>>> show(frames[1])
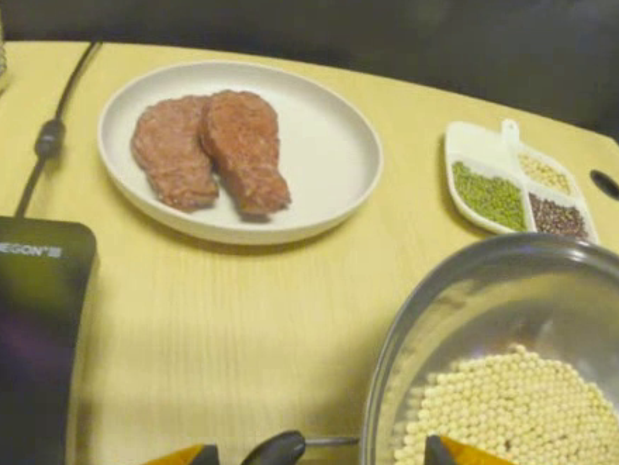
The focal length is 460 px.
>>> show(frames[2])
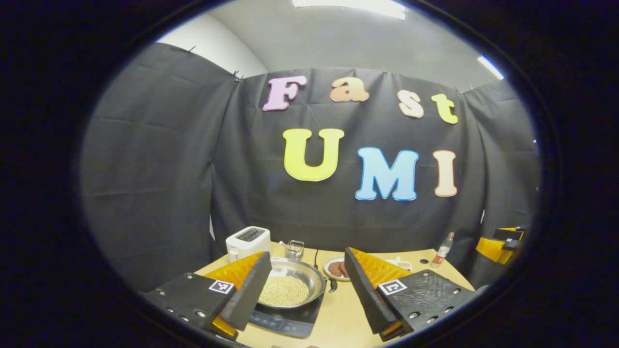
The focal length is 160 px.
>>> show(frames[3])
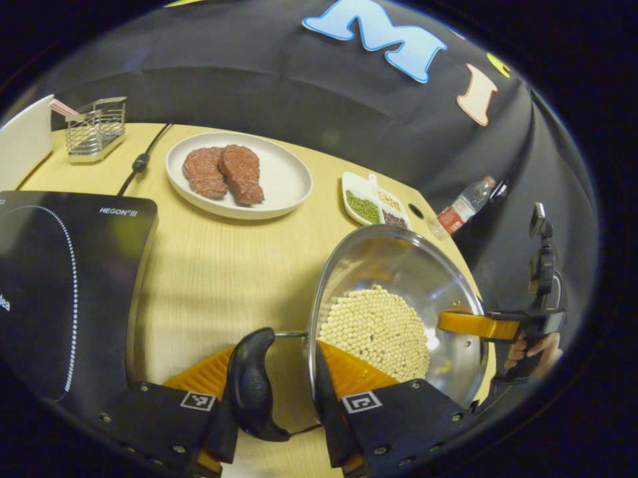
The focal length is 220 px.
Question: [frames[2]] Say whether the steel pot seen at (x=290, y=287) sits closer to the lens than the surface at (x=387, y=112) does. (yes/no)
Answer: yes

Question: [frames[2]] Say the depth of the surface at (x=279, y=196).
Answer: 901 mm

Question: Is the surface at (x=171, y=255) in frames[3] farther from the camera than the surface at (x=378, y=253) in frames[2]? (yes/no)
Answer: no

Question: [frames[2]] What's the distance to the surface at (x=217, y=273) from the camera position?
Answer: 79 mm

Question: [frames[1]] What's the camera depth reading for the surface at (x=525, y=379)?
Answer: 239 mm

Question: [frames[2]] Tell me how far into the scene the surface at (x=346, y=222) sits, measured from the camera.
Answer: 833 mm

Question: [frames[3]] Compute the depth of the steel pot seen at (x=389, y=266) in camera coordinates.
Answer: 251 mm

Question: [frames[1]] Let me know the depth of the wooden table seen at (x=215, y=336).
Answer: 230 mm

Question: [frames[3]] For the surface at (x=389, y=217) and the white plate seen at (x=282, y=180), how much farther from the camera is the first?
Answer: 75 mm

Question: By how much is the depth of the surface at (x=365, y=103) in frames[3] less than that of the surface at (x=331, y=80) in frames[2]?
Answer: 349 mm

